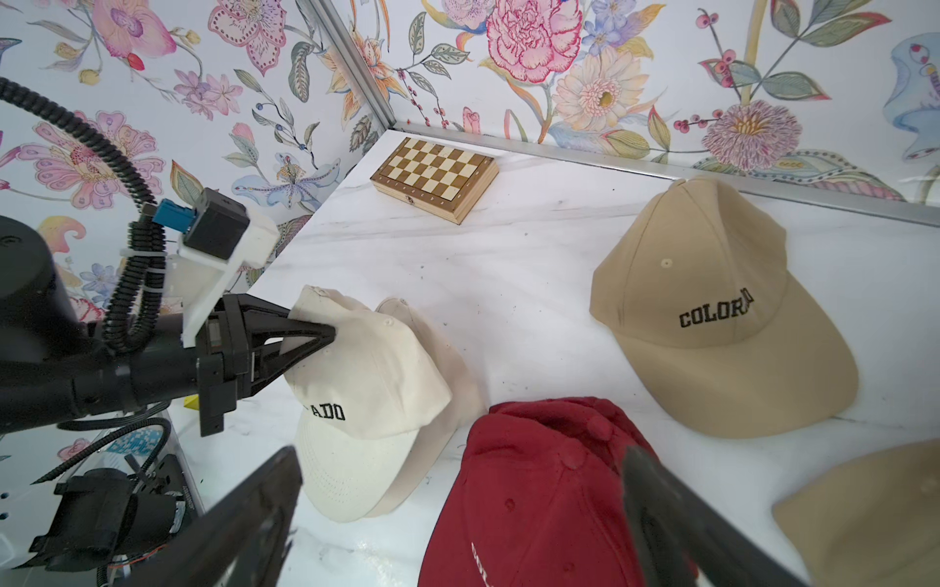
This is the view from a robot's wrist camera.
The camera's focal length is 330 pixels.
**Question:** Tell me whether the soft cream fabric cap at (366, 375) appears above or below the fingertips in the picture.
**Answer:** above

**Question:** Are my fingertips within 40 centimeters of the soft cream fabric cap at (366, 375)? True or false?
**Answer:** true

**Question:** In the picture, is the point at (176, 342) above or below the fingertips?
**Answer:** above

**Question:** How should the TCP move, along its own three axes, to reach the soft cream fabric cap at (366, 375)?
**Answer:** 8.3 centimeters to the left, 11.0 centimeters down and 16.0 centimeters forward

